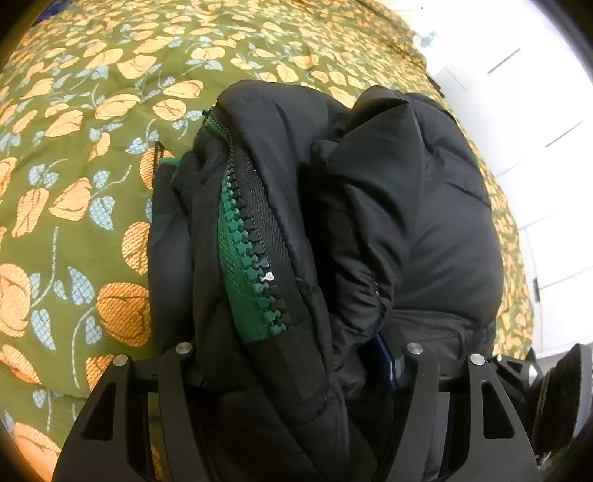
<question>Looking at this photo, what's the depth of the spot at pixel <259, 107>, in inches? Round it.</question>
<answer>3 in.</answer>
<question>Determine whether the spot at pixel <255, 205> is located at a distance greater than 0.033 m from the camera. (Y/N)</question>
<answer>Y.</answer>
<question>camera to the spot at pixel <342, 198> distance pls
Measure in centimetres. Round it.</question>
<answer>8 cm.</answer>
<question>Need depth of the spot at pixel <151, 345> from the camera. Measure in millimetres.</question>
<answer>89 mm.</answer>
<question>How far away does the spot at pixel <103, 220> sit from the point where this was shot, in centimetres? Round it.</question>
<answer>9 cm.</answer>
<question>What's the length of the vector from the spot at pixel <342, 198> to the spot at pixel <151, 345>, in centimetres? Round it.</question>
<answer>11 cm.</answer>
